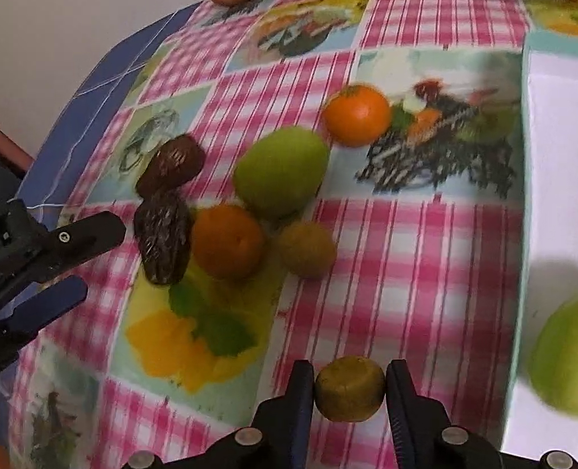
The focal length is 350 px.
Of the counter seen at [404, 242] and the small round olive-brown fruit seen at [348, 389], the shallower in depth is the small round olive-brown fruit.
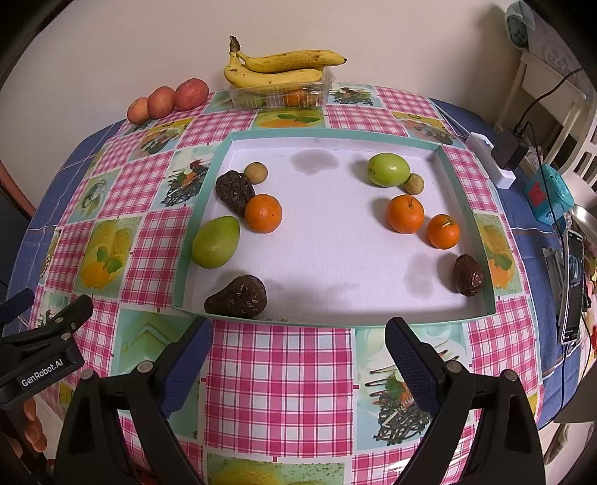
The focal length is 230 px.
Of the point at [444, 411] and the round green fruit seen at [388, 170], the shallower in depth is the point at [444, 411].
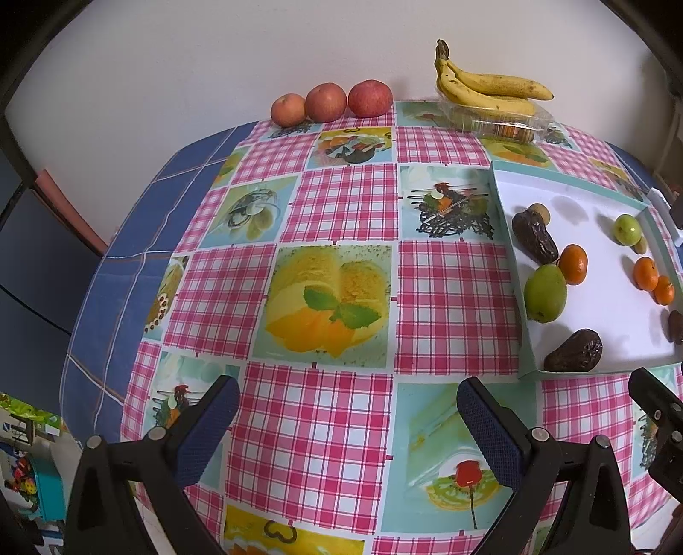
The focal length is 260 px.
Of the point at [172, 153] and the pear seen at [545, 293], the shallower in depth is the pear seen at [545, 293].
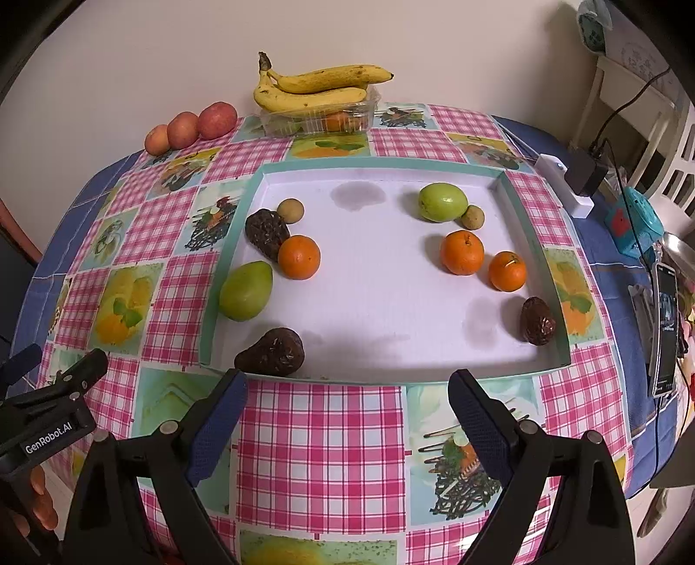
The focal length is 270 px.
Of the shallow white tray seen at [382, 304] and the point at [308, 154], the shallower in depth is the shallow white tray seen at [382, 304].
